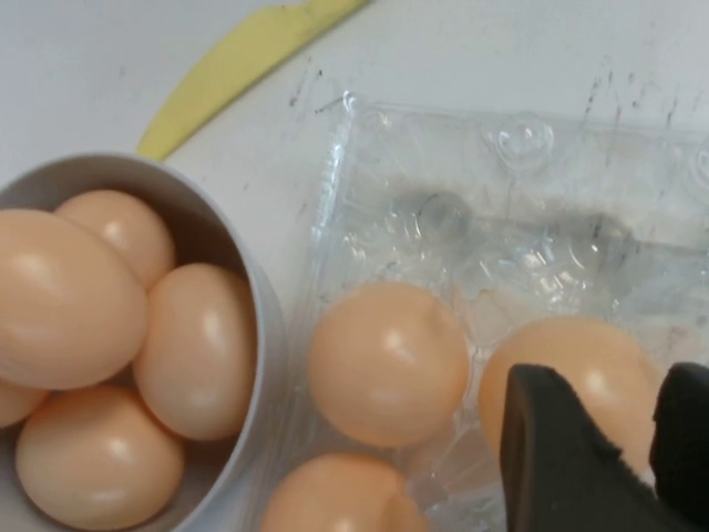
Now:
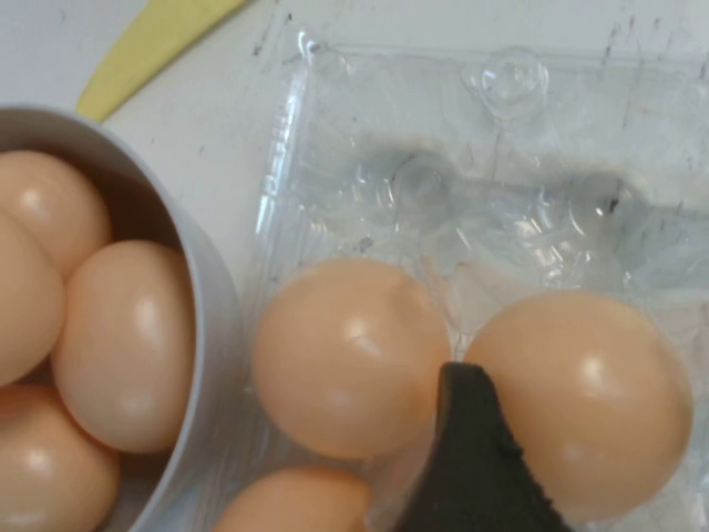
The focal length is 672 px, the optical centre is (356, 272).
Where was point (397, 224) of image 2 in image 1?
[422, 253]
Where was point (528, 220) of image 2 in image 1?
[535, 253]
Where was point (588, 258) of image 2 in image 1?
[584, 287]
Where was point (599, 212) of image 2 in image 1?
[594, 248]
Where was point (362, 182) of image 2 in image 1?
[394, 216]
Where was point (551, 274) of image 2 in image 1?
[553, 299]
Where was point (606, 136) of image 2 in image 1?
[601, 186]
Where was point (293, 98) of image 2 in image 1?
[338, 145]
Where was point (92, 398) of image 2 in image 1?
[169, 394]
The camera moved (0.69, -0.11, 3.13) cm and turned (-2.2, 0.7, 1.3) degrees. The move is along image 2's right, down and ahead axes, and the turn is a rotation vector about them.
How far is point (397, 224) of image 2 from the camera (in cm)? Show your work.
Same point in image 1: (422, 253)
Lens distortion: small
With the camera's turn undone = (422, 253) rotated by (2.2, -0.7, -1.3) degrees = (413, 226)
Shift in x = 413 − 397 = 16 px
Pixels from centre = 413 − 356 = 57 px
Depth = (focal length × move right − pixels from centre × move ahead) ÷ shift = (672 × 0.69 − 57 × 3.13) ÷ 16 = (463.68 − 178.41) ÷ 16 = 285.27 ÷ 16 = 17.8 cm
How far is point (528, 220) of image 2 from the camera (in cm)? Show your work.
Same point in image 1: (535, 253)
Lens distortion: small
With the camera's turn undone = (535, 253) rotated by (2.2, -0.7, -1.3) degrees = (526, 223)
Shift in y = 223 − 220 = 3 px, too small to triangulate
Depth ≈ 16.8 cm
